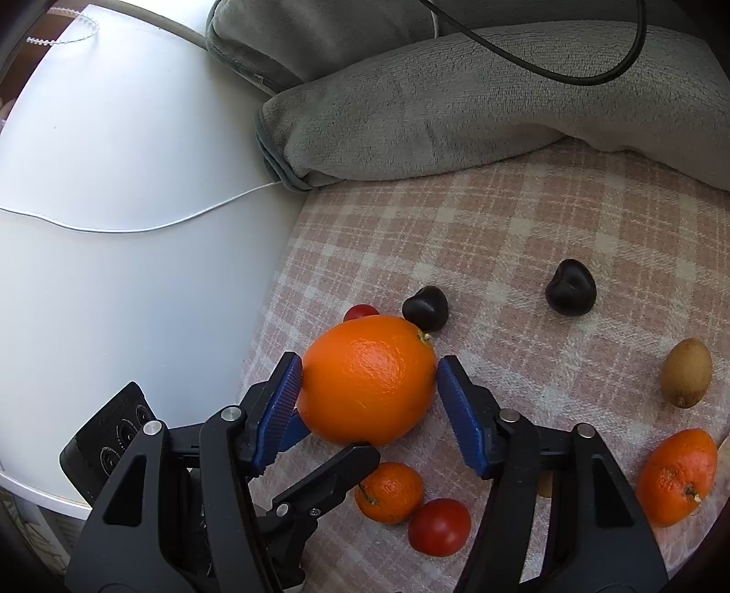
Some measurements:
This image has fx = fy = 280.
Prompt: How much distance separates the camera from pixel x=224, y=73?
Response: approx. 0.200 meters

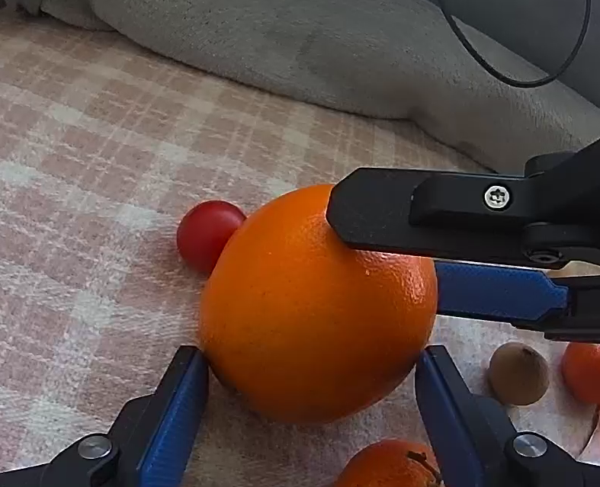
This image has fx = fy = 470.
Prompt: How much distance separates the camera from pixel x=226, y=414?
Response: approx. 0.129 meters

